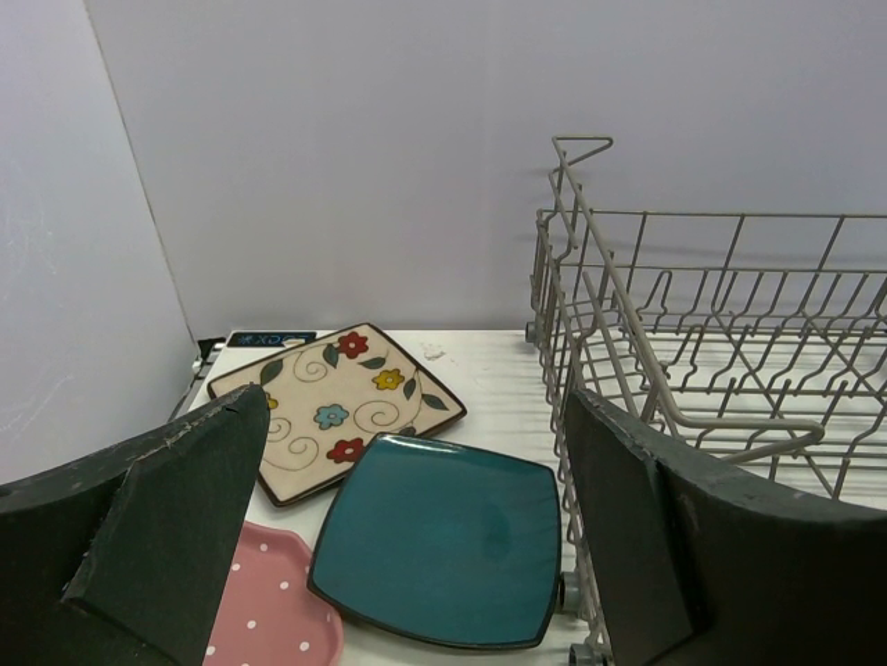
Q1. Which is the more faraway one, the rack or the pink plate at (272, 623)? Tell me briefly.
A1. The rack, by depth.

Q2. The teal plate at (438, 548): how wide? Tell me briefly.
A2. Close to 18.8 cm.

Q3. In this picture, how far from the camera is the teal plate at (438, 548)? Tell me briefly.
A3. Maybe 42.5 cm.

